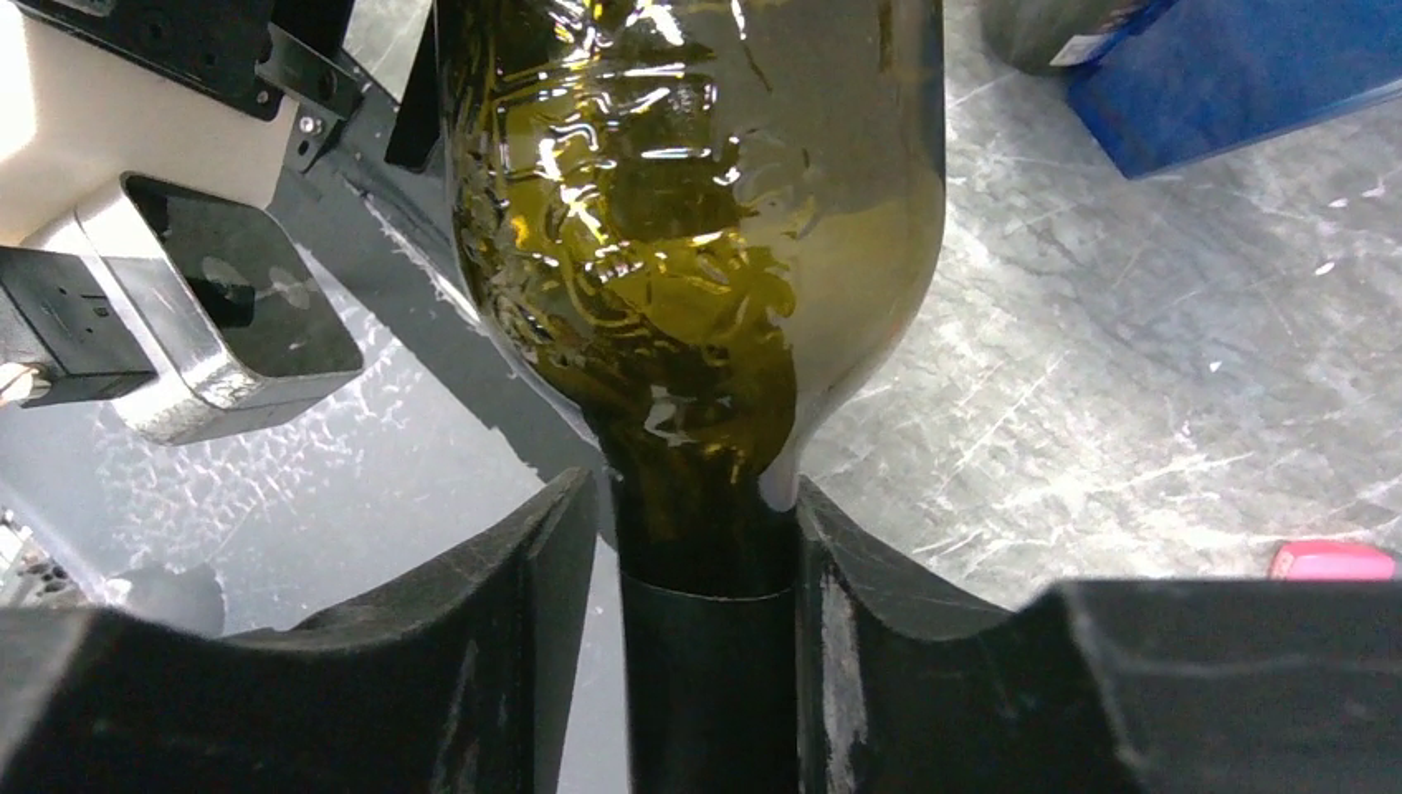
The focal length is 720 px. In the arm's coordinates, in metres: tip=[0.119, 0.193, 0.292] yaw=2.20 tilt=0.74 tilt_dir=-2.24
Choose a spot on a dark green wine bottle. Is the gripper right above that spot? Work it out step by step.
Dark green wine bottle: pixel (698, 139)
Spot straight below the gripper: (686, 483)
Error right in the picture ≈ 0.015 m
Error up in the picture ≈ 0.060 m
Picture right, in the arm's axes = (cos(yaw), sin(yaw)) = (cos(2.20), sin(2.20)) = (-0.589, 0.808)
Picture up, in the arm's axes = (-sin(yaw), cos(yaw)) = (-0.808, -0.589)
Move = error right × picture right + error up × picture up = 0.015 × (-0.589, 0.808) + 0.060 × (-0.808, -0.589) = (-0.057, -0.023) m
Goal = tip + move = (0.119, 0.193) + (-0.057, -0.023) = (0.062, 0.170) m
Distance to move = √((-0.057)² + (-0.023)²) = 0.061 m
Lined up (within 0.02 m)? 0.061 ≥ 0.02, so no
